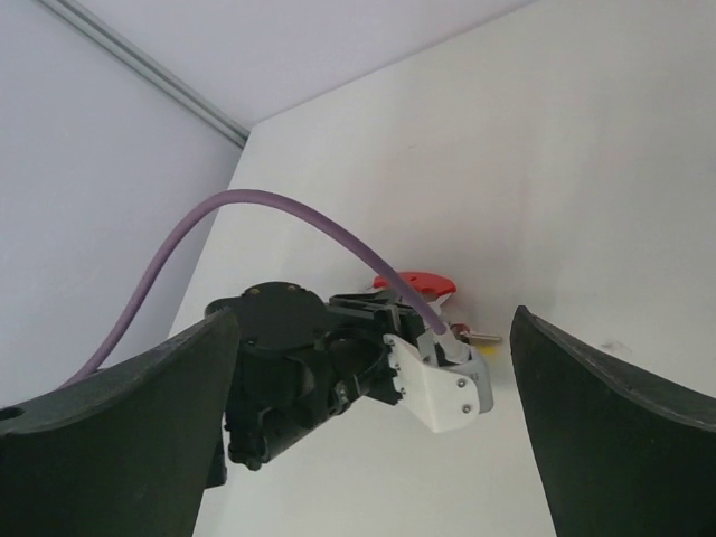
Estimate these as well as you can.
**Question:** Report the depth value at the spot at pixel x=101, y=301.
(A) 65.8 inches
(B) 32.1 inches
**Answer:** B

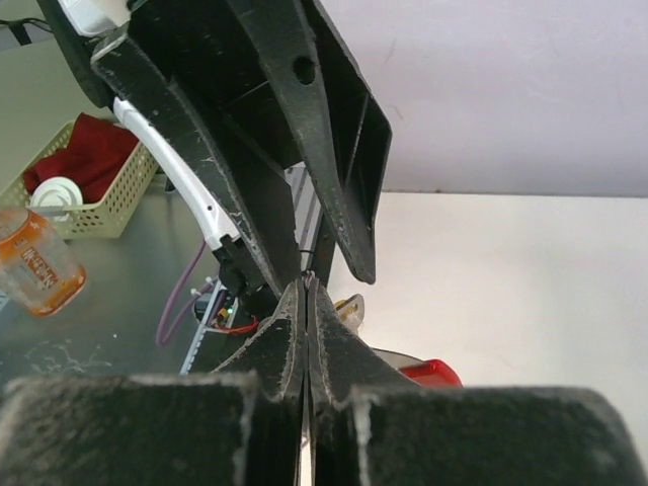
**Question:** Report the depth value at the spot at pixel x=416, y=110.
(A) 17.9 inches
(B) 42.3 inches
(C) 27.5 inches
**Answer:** C

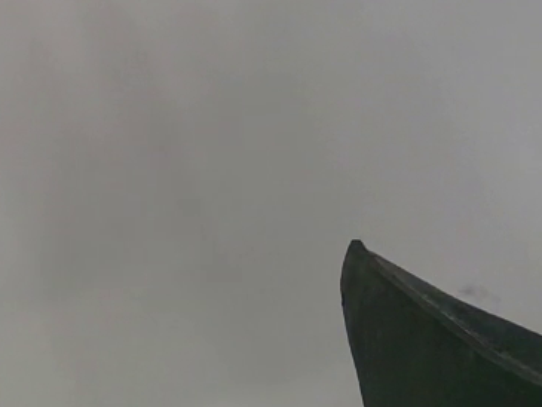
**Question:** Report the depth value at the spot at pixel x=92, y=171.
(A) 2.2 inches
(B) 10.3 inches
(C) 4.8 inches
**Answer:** B

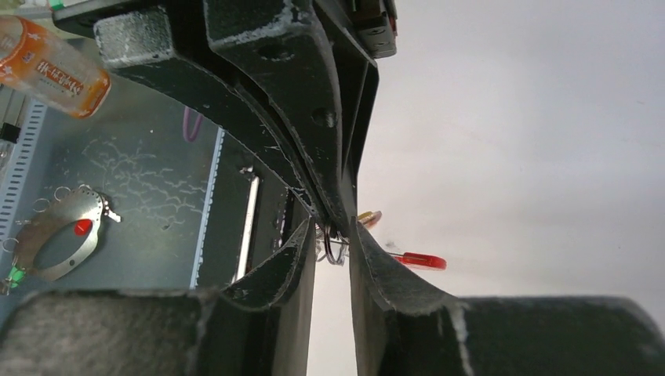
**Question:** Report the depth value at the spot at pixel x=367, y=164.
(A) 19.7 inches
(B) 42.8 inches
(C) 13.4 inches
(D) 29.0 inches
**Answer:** A

